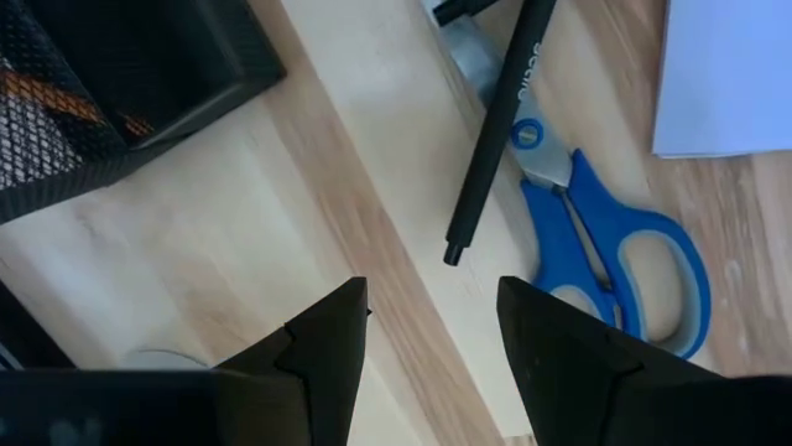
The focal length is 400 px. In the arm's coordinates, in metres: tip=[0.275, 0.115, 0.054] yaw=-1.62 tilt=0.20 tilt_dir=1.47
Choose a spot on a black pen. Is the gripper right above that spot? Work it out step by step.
Black pen: pixel (496, 136)
Going straight down, the gripper lands at: (449, 240)
Error right in the image ≈ 0.014 m
Error up in the image ≈ 0.038 m
Image right, in the arm's axes = (cos(yaw), sin(yaw)) = (cos(-1.62), sin(-1.62)) = (-0.049, -0.999)
Image up, in the arm's axes = (-sin(yaw), cos(yaw)) = (0.999, -0.049)
Move = error right × image right + error up × image up = 0.014 × (-0.049, -0.999) + 0.038 × (0.999, -0.049) = (0.037, -0.016) m
Target = tip + move = (0.275, 0.115) + (0.037, -0.016) = (0.312, 0.099) m
Length of the move = √(0.037² + (-0.016)²) = 0.040 m
Lined up (within 0.02 m)? 0.040 ≥ 0.02, so no
